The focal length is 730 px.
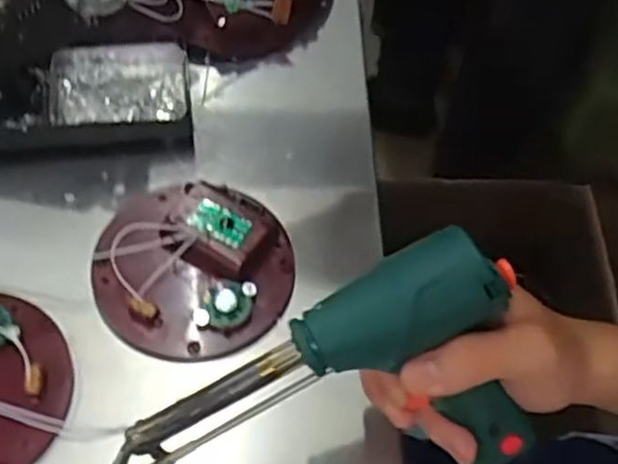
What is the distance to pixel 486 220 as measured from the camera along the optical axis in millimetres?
933

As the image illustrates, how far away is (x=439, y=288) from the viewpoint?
29.7cm

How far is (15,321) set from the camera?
0.426 metres

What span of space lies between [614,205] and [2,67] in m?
1.288

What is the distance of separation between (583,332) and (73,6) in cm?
34.0

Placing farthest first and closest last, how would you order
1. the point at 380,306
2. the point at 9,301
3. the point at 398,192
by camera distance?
the point at 398,192 → the point at 9,301 → the point at 380,306

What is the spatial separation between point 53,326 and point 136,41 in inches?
8.96

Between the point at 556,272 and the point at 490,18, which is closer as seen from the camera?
the point at 556,272

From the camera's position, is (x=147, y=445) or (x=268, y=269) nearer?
(x=147, y=445)

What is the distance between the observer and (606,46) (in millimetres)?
1038

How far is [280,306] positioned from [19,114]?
23.4 cm

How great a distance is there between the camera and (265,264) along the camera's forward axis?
0.465 m

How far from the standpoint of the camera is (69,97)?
522mm

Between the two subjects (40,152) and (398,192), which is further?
(398,192)

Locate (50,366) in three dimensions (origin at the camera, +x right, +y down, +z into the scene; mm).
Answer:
(-149, 78, 415)

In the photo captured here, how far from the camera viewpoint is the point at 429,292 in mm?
298

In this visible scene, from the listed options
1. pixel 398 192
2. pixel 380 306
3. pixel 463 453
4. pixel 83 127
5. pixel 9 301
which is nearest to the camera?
pixel 380 306

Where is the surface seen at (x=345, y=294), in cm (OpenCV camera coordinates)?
(1.6, 2.7, 31.1)

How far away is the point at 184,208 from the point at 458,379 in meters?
0.223

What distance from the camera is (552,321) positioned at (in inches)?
13.32

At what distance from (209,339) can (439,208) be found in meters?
0.554

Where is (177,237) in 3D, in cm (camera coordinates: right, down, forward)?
(-8.1, 0.3, 44.5)

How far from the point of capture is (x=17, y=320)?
42.7cm
